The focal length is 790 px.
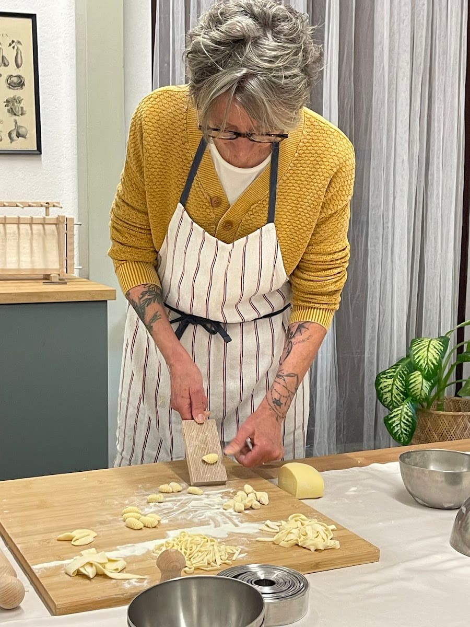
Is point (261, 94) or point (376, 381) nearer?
point (261, 94)

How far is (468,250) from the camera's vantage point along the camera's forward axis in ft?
11.2

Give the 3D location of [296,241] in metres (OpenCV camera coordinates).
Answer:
(0.12, -0.14, 1.59)

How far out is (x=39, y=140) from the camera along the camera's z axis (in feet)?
9.26

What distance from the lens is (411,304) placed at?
129 inches

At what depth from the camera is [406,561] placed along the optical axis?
1065mm

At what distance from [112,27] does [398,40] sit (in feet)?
3.59

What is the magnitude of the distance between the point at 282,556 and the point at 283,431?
67 centimetres

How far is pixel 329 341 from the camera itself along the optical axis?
3.05 metres

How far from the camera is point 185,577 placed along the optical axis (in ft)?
2.74

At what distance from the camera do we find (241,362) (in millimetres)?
1687

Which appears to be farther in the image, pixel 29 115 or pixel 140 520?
pixel 29 115

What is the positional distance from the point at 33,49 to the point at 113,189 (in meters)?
0.56

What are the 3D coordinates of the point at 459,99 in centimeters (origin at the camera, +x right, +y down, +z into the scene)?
(91, -87, 320)

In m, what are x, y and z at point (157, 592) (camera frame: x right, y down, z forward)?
(-0.08, 0.29, 0.82)

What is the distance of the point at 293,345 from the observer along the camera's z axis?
5.25 feet

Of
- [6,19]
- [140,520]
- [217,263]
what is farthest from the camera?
[6,19]

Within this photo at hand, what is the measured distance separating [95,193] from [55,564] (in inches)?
78.1

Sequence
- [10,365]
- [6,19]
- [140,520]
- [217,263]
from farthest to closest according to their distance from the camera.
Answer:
1. [6,19]
2. [10,365]
3. [217,263]
4. [140,520]

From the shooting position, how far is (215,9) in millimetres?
1318

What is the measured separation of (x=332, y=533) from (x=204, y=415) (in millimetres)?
410

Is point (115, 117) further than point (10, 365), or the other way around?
point (115, 117)

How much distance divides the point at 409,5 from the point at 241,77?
207 centimetres
